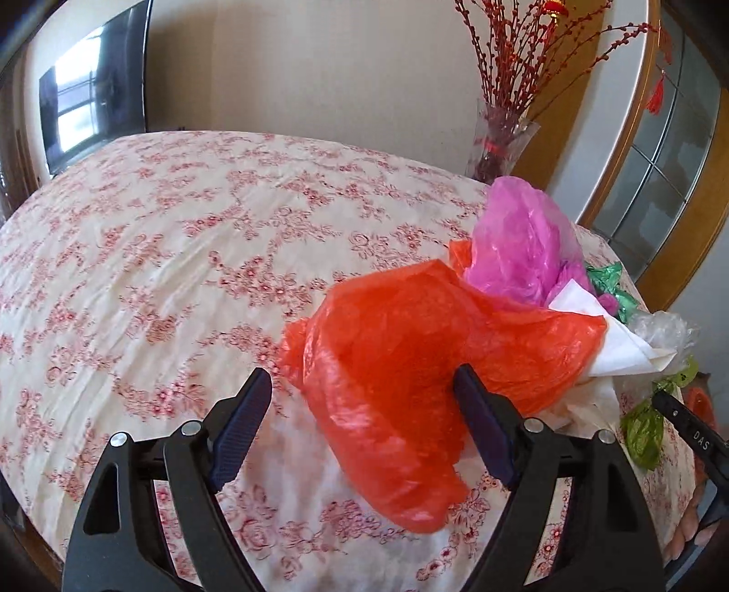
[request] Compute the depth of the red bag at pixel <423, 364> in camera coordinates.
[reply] 3.9in
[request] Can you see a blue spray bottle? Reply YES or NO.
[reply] NO
